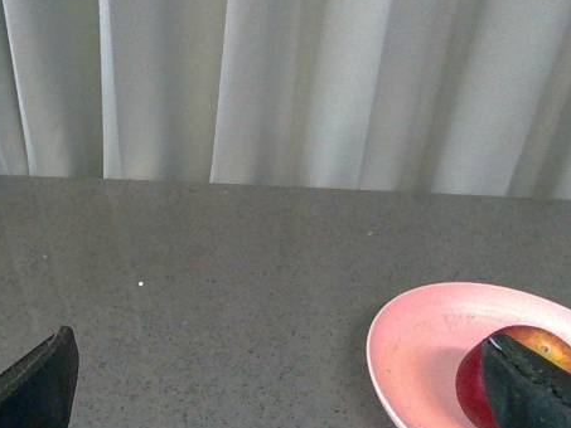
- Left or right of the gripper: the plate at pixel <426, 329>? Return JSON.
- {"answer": "right"}
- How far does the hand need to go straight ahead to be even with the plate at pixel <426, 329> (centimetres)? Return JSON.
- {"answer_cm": 28.0}
